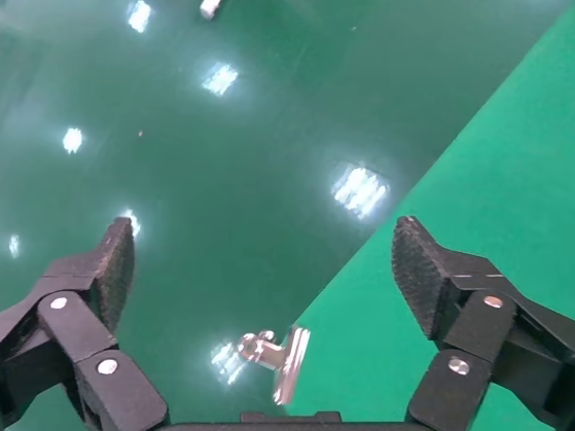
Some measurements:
Seen from the camera, the spot at [429, 298] lies at a depth of 14.0 cm.
The depth of the spot at [217, 355] exceeds that of the spot at [450, 133] by 6.9 cm.
Between the spot at [175, 146] and the spot at [431, 61], the lens is nearest to the spot at [431, 61].
The spot at [304, 333] appears at a camera distance of 35.0 cm.
From where the picture was taken, the spot at [168, 22] is about 50.1 cm away.
